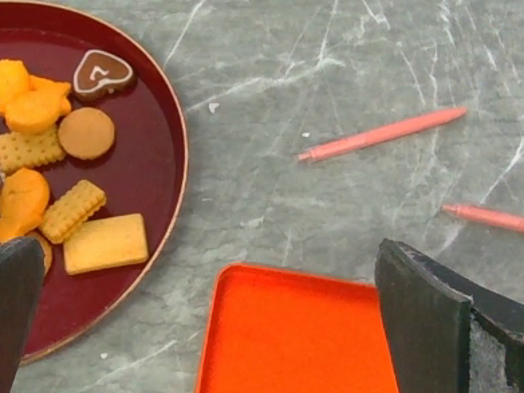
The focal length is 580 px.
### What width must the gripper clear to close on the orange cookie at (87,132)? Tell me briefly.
Around 41 mm across.

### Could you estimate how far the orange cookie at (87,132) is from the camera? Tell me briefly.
That's 433 mm.

